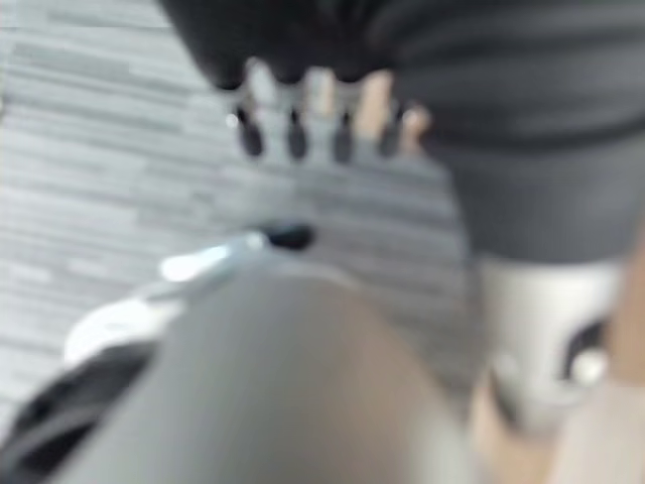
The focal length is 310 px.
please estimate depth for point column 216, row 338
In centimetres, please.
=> Roughly 12.3 centimetres.
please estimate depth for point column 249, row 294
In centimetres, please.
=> Roughly 15.1 centimetres.
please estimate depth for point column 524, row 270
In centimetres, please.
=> Roughly 10.4 centimetres.
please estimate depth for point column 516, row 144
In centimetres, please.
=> Roughly 6.6 centimetres.
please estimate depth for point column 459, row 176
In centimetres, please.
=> Roughly 7.6 centimetres.
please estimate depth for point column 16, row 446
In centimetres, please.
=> Roughly 10.8 centimetres.
